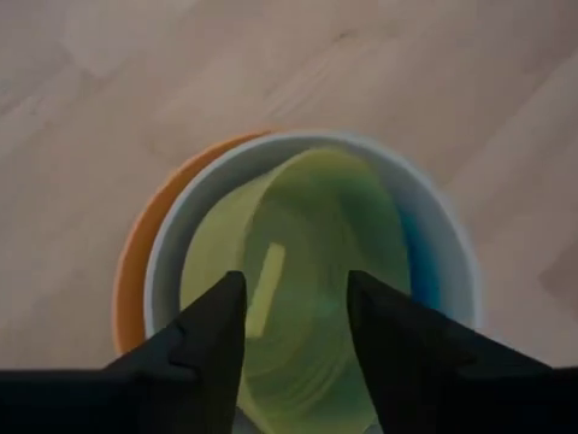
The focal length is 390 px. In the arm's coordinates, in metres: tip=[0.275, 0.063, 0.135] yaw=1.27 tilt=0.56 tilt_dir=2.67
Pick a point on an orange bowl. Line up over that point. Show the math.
Orange bowl: at (135, 254)
Spot straight below the gripper: (260, 296)
Offset right in the image: about -0.066 m
Offset up in the image: about 0.019 m
Image right, in the arm's axes = (cos(yaw), sin(yaw)) = (cos(1.27), sin(1.27)) = (0.296, 0.955)
Image up, in the arm's axes = (-sin(yaw), cos(yaw)) = (-0.955, 0.296)
Move = offset right * image right + offset up * image up = -0.066 * (0.296, 0.955) + 0.019 * (-0.955, 0.296) = (-0.038, -0.057) m
Goal = tip + move = (0.275, 0.063) + (-0.038, -0.057) = (0.237, 0.006) m
Length of the move = sqrt((-0.038)^2 + (-0.057)^2) = 0.069 m
Lined up to begin with (within 0.02 m)? 0.069 >= 0.02, so no
